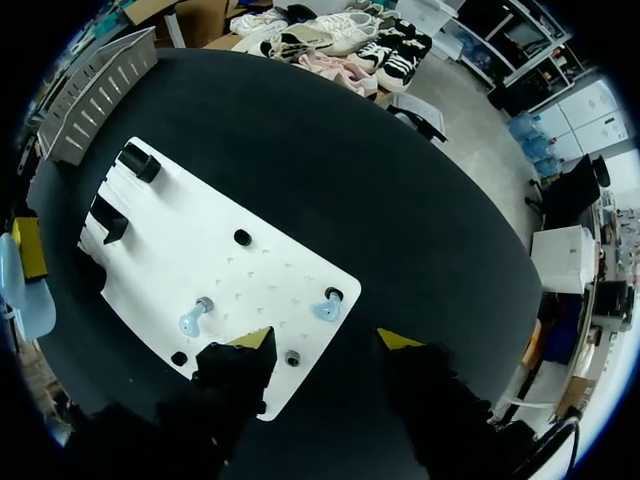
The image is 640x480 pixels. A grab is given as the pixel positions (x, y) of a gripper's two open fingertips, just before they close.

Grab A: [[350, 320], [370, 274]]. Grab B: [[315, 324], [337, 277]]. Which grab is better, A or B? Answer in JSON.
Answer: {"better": "B", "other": "misses"}

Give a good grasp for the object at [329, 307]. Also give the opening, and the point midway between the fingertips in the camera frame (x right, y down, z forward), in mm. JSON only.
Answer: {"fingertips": [[306, 293], [348, 313]], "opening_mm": 36, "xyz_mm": [3, 40, 155]}

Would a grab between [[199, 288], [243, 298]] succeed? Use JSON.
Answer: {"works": false, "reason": "misses"}

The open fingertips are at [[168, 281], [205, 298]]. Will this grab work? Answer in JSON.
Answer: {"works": false, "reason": "slips"}

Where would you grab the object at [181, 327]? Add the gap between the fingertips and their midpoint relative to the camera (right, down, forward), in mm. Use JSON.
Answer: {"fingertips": [[181, 306], [222, 319]], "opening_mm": 36, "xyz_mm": [-93, 47, 134]}

